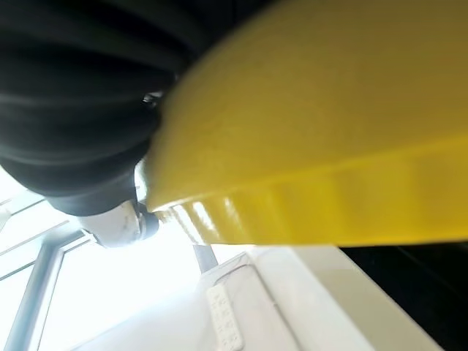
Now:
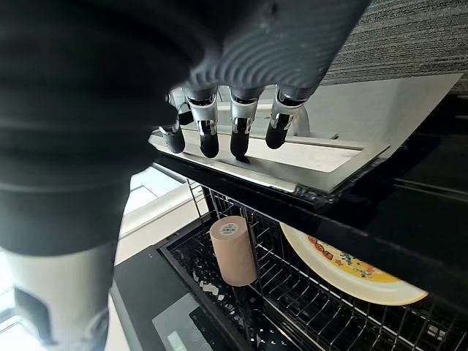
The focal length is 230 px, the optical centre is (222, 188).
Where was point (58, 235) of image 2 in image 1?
on the gripper
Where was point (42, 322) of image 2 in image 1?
moved
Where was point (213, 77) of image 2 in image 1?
moved
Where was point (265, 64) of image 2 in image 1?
moved
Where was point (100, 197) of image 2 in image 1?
on the gripper
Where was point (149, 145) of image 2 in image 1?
on the gripper
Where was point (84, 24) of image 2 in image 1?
on the gripper
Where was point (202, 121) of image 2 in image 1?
moved
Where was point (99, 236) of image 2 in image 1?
on the gripper
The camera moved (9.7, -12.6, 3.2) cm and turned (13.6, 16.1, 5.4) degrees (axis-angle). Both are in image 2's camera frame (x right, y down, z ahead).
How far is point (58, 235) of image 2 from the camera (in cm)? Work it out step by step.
Same point in image 1: it moves with the camera, so can't triangulate
Estimated depth ≈ 5.3 cm
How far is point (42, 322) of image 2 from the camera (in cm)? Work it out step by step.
Same point in image 1: it moved, so can't triangulate
Estimated depth ≈ 5.7 cm
